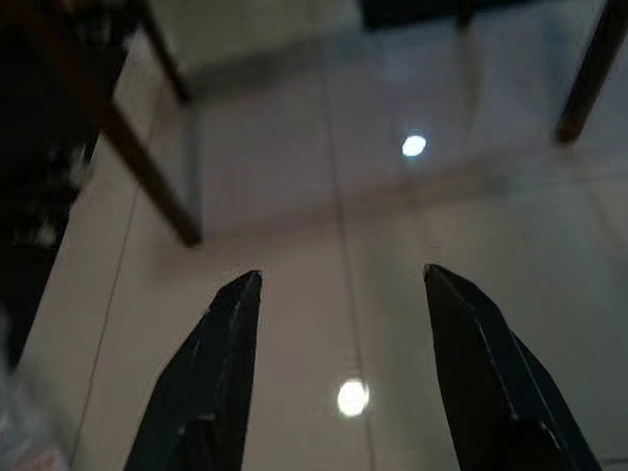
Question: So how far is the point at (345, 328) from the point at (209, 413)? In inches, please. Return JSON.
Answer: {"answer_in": 31.3}

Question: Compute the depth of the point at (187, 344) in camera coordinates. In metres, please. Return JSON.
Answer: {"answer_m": 0.084}

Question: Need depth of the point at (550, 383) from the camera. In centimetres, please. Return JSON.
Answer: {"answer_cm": 7.1}

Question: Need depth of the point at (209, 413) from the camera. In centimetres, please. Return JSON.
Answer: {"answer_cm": 6.8}

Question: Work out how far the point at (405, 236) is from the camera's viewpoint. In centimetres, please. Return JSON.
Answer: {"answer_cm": 92.7}

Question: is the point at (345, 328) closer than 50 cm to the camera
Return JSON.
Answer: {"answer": false}

